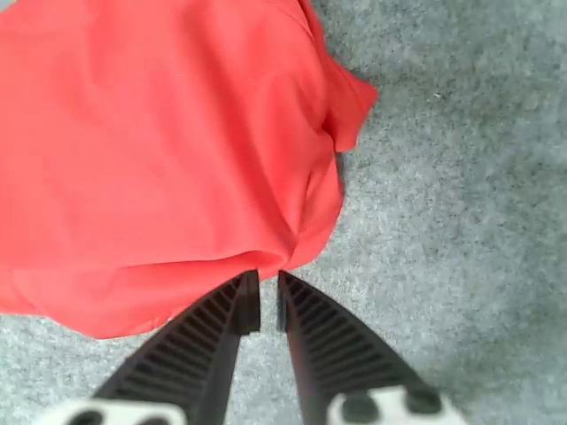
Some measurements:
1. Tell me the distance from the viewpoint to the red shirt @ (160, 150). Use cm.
Around 16.4 centimetres.
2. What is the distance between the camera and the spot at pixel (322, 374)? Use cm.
Around 8.6 centimetres.
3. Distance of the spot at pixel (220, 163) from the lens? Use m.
Around 0.162 metres.
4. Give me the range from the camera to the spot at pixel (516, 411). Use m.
Around 0.252 metres.
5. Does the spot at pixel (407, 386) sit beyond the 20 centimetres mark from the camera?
No.
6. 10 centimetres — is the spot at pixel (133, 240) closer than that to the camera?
No.
